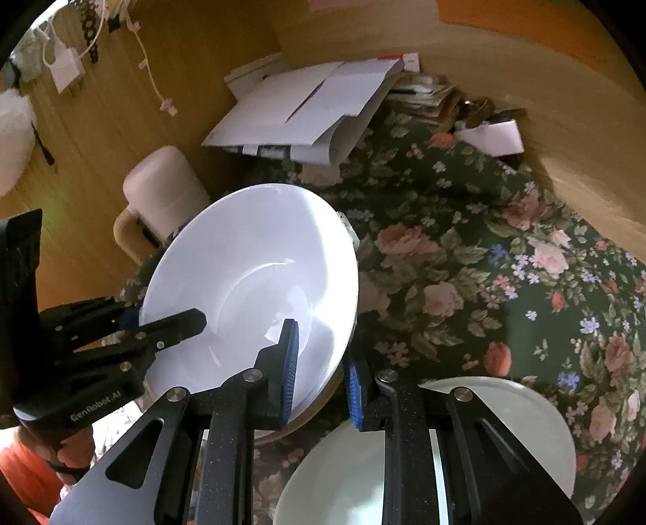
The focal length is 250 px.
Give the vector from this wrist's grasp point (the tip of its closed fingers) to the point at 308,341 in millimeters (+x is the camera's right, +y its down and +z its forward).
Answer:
(-6, 6, 12)

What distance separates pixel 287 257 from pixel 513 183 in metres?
0.222

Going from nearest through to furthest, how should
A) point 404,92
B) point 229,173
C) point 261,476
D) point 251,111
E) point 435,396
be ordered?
point 435,396 → point 261,476 → point 404,92 → point 251,111 → point 229,173

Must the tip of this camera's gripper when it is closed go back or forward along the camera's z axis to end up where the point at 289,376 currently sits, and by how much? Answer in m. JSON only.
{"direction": "back", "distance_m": 0.046}

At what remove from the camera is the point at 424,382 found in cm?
14.9

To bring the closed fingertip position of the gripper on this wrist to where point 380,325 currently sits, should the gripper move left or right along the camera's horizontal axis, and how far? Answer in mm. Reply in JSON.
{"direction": "right", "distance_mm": 49}

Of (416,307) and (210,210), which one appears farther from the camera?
(416,307)

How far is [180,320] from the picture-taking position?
13.8cm

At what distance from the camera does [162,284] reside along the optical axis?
152 mm

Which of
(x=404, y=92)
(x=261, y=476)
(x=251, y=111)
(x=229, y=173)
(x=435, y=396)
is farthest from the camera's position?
(x=229, y=173)

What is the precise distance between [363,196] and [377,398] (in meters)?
0.239

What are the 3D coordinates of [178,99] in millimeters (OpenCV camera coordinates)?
(-172, -210, 223)

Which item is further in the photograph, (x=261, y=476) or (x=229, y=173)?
(x=229, y=173)

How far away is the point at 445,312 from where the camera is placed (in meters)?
0.178

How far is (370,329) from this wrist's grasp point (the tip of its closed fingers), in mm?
73

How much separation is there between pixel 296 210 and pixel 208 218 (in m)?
0.065

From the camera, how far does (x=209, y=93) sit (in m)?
0.251

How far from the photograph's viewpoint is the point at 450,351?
159 mm

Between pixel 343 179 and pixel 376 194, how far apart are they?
4.4cm

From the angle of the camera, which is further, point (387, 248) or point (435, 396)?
point (387, 248)

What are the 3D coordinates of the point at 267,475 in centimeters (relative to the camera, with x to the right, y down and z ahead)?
(-3.5, 14.8, 13.0)

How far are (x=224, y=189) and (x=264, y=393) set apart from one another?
0.301 metres

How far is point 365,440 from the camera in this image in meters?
0.119

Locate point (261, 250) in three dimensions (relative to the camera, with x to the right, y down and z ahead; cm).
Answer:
(-3.7, -1.2, 16.9)

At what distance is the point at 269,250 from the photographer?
0.167 m

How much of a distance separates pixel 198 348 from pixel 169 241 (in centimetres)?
13.8

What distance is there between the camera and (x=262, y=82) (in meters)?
0.276
